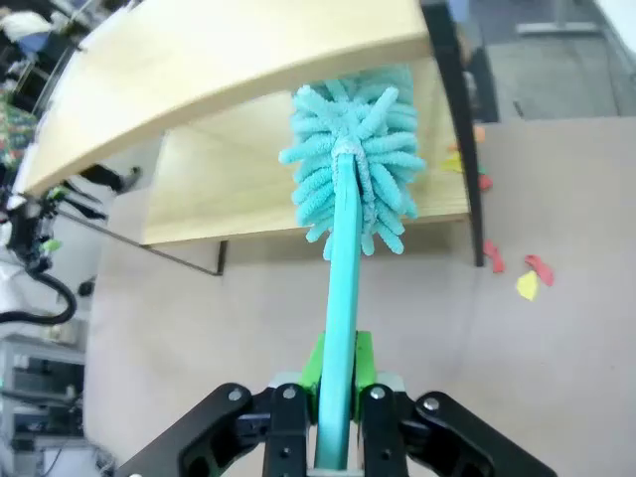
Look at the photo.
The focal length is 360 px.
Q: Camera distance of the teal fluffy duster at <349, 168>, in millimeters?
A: roughly 140 mm
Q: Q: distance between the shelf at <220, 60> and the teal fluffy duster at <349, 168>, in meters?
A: roughly 0.099 m
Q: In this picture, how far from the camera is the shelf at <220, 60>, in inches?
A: roughly 6.8 in
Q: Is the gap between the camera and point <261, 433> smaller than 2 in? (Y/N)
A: N
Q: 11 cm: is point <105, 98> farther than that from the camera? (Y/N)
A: Y
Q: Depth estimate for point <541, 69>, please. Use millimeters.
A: roughly 1101 mm
